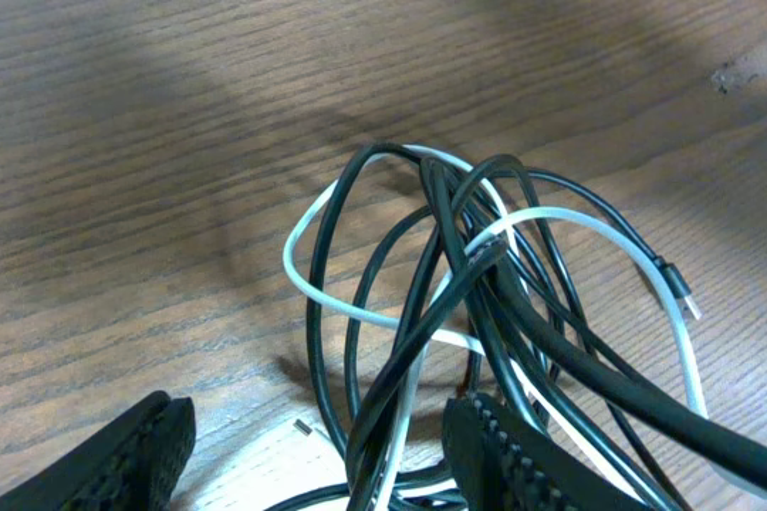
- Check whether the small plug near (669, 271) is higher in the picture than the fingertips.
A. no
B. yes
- B
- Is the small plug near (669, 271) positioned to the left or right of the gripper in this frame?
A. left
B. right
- B
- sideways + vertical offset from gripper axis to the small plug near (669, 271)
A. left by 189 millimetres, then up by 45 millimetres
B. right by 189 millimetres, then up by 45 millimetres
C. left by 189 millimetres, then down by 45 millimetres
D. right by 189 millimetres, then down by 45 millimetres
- D
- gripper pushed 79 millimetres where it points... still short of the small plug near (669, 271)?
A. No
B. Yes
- B
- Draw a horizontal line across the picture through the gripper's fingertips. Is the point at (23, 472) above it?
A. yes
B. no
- B
